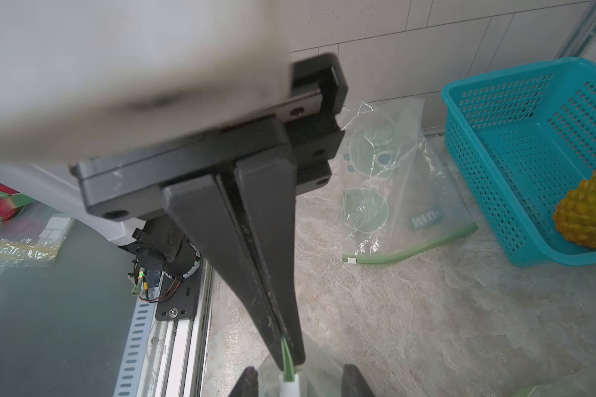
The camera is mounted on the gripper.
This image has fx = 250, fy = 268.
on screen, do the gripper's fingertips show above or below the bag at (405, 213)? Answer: Below
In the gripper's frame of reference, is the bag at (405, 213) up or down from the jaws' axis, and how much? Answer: Down: 9.4 centimetres
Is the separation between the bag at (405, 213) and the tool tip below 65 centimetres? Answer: Yes
